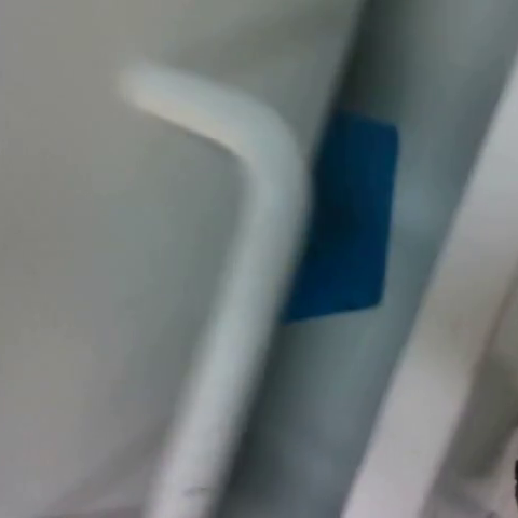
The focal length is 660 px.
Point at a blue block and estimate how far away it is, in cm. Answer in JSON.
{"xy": [348, 216], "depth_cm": 18.3}
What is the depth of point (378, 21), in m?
0.179
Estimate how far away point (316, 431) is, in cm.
19.7
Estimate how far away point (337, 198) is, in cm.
18.3
